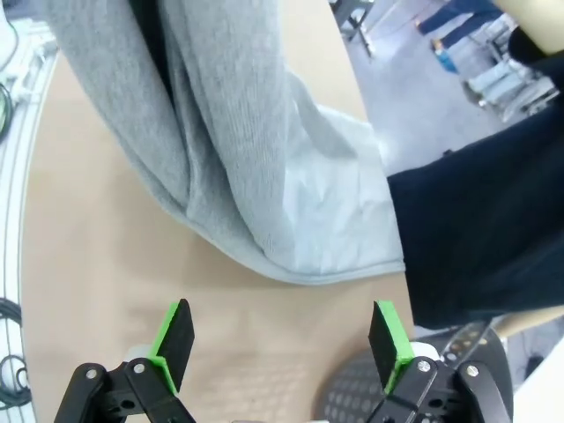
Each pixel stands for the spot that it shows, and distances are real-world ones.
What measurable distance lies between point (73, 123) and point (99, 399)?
1.414 ft

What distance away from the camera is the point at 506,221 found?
384 millimetres

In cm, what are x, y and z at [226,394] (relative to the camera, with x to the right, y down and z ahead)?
(-7.3, 22.1, 36.0)

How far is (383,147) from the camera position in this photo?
1.898 m

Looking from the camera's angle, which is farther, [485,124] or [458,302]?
[485,124]

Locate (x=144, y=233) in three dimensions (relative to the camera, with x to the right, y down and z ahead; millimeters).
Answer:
(-177, 17, 380)

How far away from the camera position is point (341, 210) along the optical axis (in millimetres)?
514

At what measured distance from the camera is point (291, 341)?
41.6 centimetres

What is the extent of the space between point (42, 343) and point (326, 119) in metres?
0.566

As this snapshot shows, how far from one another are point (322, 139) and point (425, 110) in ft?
7.019

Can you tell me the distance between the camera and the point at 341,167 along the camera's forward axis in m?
0.540

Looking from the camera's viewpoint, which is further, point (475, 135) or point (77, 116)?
point (475, 135)

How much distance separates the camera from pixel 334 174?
0.530 m

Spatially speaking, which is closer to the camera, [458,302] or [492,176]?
[492,176]

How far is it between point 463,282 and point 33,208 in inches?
25.57

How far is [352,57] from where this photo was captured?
2.076 m

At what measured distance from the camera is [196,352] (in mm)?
363
